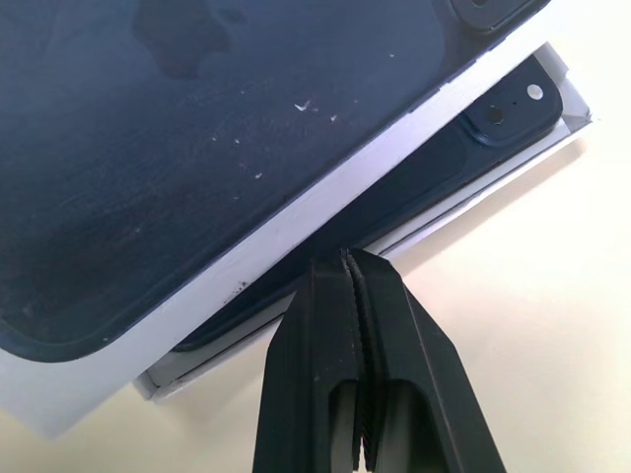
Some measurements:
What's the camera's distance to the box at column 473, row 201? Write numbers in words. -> thirteen centimetres
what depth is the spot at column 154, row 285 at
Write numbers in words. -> eight centimetres
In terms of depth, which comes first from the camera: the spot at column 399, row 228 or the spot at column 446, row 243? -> the spot at column 399, row 228
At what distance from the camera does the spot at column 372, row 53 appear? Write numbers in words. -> nine centimetres
